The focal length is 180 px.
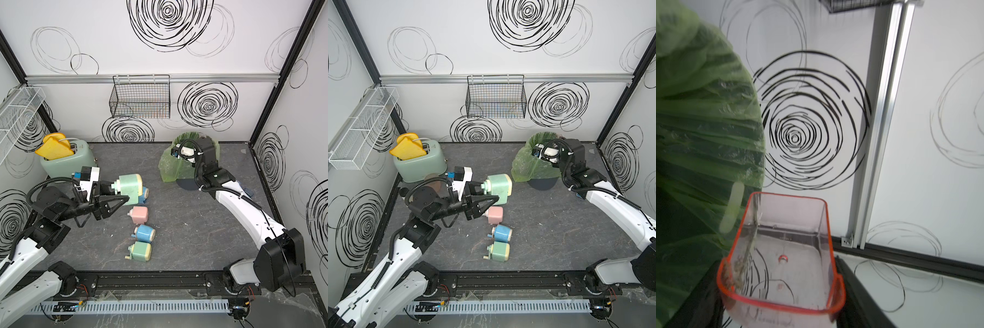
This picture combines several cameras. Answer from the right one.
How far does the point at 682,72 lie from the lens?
0.428ft

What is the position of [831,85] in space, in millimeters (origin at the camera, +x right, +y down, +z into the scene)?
(18, -148, 386)

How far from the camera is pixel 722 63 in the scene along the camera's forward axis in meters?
0.14

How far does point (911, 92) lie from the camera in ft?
1.24

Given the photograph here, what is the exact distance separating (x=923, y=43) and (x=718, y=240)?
0.41 m

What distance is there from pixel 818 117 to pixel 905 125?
17.0 cm

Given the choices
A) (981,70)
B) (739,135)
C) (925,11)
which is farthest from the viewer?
(981,70)

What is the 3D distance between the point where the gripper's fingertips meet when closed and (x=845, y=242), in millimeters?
514

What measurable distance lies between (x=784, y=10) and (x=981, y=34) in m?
0.31

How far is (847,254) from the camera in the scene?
1.877 feet

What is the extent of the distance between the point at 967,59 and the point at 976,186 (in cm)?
24.1

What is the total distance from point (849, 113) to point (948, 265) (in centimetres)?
46.0

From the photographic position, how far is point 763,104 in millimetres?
414

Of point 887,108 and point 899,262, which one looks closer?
point 887,108

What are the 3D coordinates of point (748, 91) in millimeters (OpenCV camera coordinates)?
(-74, -70, 178)

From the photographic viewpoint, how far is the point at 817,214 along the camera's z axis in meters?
0.13

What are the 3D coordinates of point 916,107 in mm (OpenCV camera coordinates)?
(171, -98, 391)

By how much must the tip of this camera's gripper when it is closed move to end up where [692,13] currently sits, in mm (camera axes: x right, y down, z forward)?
(-53, -133, 0)

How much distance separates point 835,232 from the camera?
0.58 metres

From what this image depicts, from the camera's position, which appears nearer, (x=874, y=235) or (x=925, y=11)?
(x=925, y=11)

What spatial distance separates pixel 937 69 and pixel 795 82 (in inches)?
9.68

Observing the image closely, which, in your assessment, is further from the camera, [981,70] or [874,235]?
[874,235]

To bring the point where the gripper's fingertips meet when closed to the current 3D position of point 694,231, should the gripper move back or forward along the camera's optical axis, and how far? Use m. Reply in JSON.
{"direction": "forward", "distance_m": 0.086}

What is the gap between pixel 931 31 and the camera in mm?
332

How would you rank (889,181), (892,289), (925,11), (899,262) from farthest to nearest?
(899,262) → (892,289) → (889,181) → (925,11)

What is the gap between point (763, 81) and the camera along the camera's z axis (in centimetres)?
39.0

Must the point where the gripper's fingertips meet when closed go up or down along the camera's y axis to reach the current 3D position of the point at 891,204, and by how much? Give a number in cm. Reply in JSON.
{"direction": "down", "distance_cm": 4.4}
